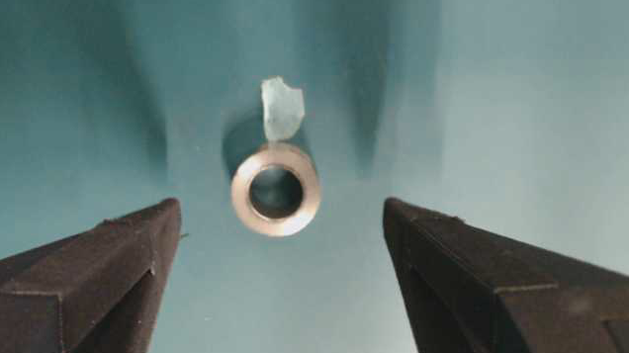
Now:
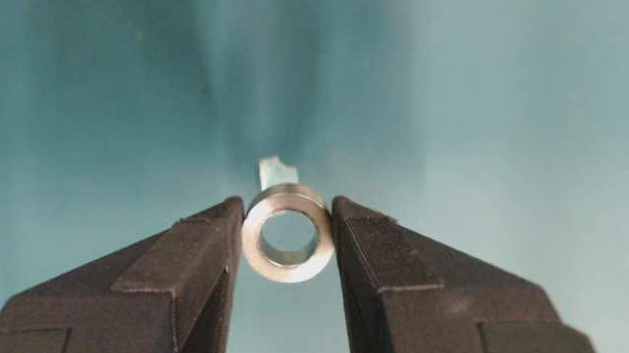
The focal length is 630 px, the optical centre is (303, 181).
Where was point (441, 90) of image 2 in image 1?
[467, 9]
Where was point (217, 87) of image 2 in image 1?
[214, 3]
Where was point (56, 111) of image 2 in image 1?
[34, 29]
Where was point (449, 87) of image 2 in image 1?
[476, 6]
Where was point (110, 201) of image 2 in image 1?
[98, 131]
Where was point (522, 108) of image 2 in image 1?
[557, 31]
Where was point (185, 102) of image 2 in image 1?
[178, 20]
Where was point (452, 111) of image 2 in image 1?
[478, 33]
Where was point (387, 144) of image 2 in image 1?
[404, 71]
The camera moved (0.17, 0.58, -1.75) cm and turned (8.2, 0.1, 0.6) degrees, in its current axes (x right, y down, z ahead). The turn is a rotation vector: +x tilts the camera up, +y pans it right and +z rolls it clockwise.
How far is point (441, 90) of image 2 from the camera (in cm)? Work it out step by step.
In image 1: (467, 9)
Lens distortion: small
Corrected for the turn = (467, 9) rotated by (-8.2, -0.1, -0.6) degrees = (460, 101)
Parallax in x = 460 - 441 = 19 px
Pixels from centre = 460 - 303 = 157 px
Depth = (focal length * move right - pixels from centre * move ahead) / parallax = (630 * 0.17 - 157 * (-1.75)) / 19 = (107.1 - (-274.75)) / 19 = 381.85 / 19 = 20.1 cm
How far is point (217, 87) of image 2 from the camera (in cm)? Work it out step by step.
In image 1: (214, 3)
Lens distortion: small
Corrected for the turn = (214, 3) rotated by (-8.2, -0.1, -0.6) degrees = (214, 98)
Parallax in y = 98 - 87 = 11 px
Pixels from centre = 98 - 181 = -83 px
Depth = (focal length * move down - pixels from centre * move ahead) / parallax = (630 * 0.58 - (-83) * (-1.75)) / 11 = (365.4 - 145.25) / 11 = 220.15 / 11 = 20.0 cm
